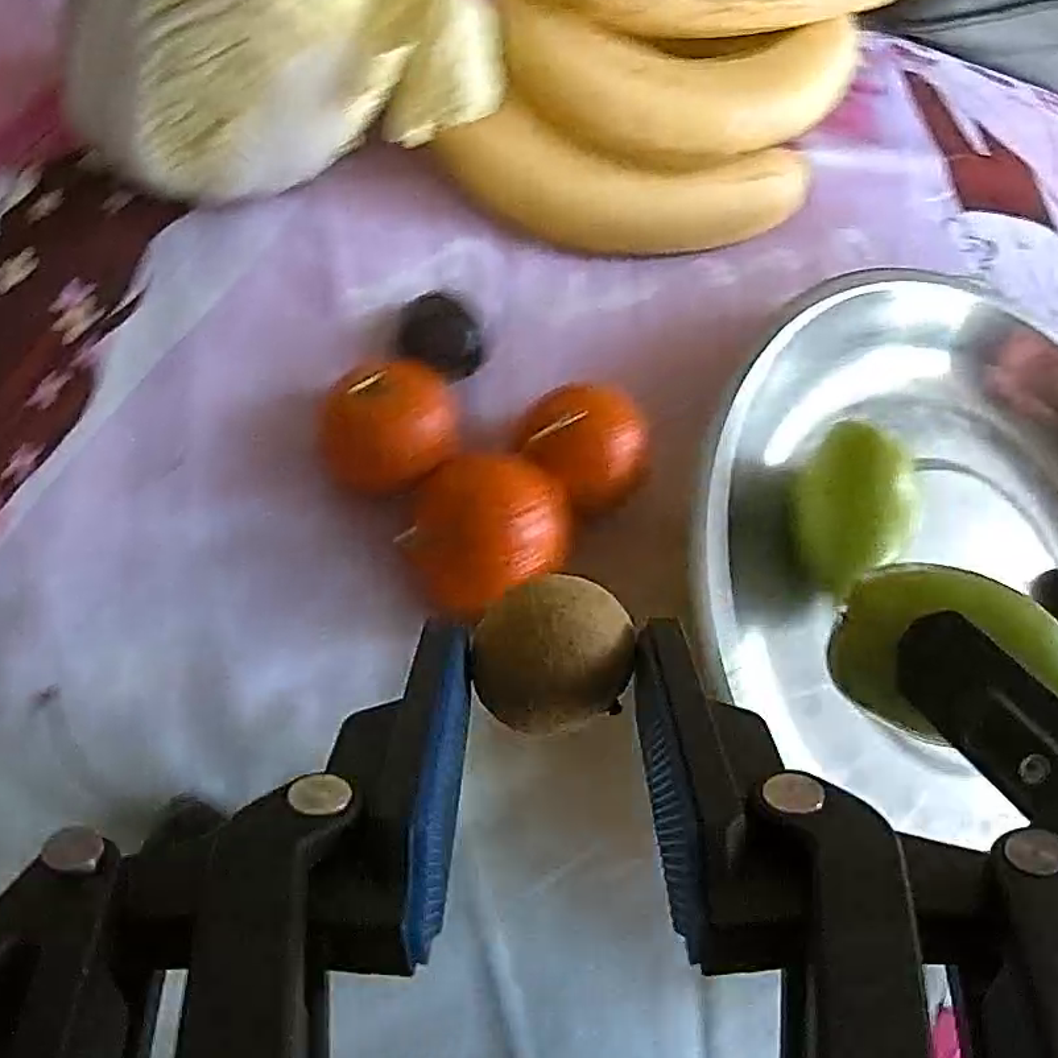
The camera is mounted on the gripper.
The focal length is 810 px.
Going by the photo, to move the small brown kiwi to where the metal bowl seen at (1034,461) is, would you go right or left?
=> right
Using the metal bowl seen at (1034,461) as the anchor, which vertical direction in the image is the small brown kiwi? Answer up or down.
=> down
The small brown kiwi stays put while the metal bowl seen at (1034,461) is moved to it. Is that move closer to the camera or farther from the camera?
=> closer
